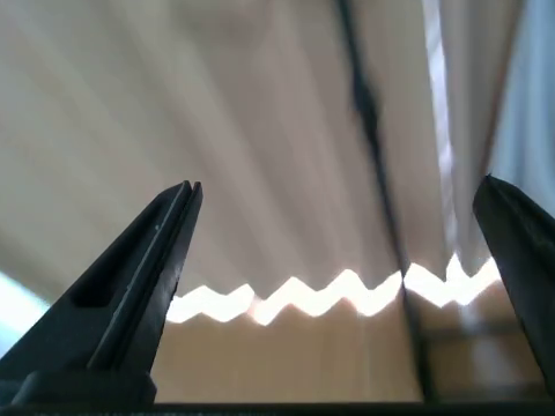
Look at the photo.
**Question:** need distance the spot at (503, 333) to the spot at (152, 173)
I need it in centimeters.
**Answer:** 104.4 cm.

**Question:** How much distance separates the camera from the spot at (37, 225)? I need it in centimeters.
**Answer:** 113.5 cm.

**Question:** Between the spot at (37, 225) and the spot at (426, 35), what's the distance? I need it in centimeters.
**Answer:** 113.4 cm.

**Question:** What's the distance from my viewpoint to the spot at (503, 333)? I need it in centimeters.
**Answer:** 100.0 cm.

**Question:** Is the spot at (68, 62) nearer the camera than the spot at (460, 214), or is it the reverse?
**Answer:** The spot at (68, 62).

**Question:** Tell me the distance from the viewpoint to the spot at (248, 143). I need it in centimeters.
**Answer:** 87.4 cm.

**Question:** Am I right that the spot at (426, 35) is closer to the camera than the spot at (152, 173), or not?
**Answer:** Yep.

